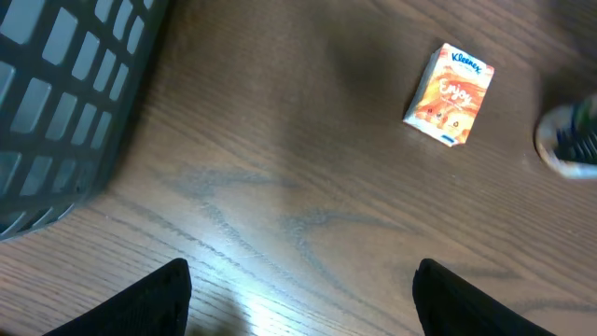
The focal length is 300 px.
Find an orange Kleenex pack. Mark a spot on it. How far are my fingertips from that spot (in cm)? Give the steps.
Where the fingertips would meet: at (297, 276), depth ≈ 9.5 cm
Orange Kleenex pack: at (451, 95), depth ≈ 25.0 cm
Ahead = object depth − fingertip depth = 25.0 − 9.5 = 15.5 cm
Right of the fingertips ≈ 12.5 cm
Down from the fingertips ≈ -9.4 cm
Distance = √(ahead² + right² + down²) = √(15.5² + 12.5² + (-9.4)²) = 22.0 cm
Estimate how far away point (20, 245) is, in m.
0.246
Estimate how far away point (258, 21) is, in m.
0.276
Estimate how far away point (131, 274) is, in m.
0.251
